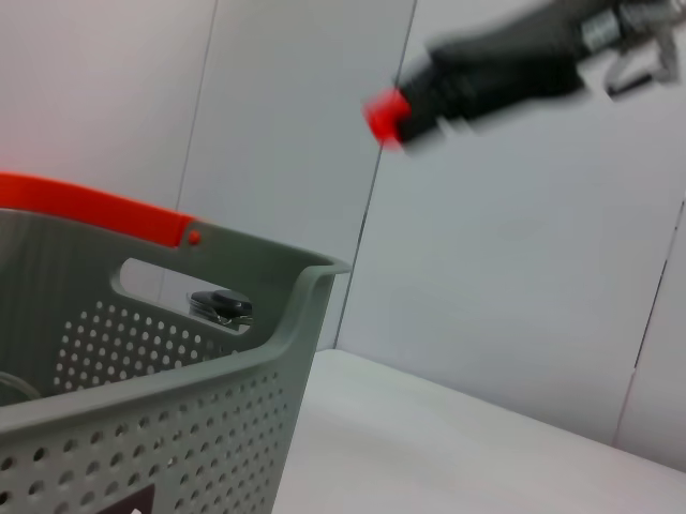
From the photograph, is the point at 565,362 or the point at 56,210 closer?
the point at 56,210

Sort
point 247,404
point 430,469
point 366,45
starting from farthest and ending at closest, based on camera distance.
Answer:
point 366,45, point 430,469, point 247,404

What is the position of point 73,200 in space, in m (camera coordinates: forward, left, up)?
(0.445, 0.178, 0.041)

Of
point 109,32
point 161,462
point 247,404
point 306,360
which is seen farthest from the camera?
point 109,32

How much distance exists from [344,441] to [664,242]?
463 mm

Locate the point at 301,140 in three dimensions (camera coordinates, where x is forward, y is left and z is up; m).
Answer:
(0.742, 0.039, 0.137)

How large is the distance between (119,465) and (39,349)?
264 mm

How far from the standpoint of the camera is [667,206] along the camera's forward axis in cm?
78.7

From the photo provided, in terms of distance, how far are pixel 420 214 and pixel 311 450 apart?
417mm

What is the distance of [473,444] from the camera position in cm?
68.9

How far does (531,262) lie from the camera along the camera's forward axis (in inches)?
33.31

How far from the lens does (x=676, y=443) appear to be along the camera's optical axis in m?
0.786

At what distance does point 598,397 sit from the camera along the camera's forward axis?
819 millimetres

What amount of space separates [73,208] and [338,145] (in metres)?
0.427

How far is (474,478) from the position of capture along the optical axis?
60.6 centimetres

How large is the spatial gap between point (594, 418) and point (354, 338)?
33.0cm

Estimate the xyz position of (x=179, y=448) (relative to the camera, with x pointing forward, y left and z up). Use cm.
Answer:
(24.3, 5.8, -6.9)

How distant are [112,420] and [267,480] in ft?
0.475

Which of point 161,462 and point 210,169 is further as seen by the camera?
point 210,169

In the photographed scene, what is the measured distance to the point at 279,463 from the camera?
13.35 inches

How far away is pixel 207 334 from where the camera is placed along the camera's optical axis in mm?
411

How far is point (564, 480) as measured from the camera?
2.135 ft

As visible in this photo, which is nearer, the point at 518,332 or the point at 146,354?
the point at 146,354
